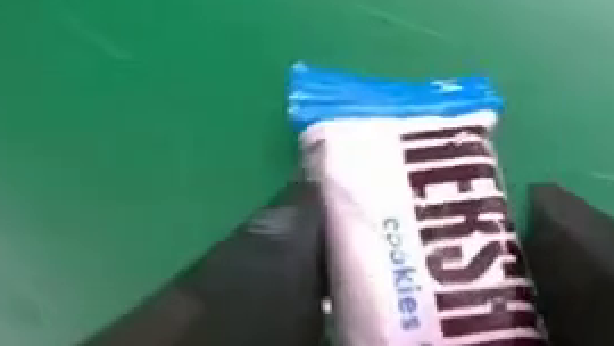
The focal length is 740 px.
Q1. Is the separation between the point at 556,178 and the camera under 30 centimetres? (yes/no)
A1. yes

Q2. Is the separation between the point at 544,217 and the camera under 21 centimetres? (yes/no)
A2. yes

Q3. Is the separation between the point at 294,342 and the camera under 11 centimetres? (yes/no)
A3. yes

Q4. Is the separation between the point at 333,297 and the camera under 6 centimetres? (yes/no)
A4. no

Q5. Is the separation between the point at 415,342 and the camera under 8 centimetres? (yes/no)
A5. no

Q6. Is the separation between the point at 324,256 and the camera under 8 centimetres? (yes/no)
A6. no

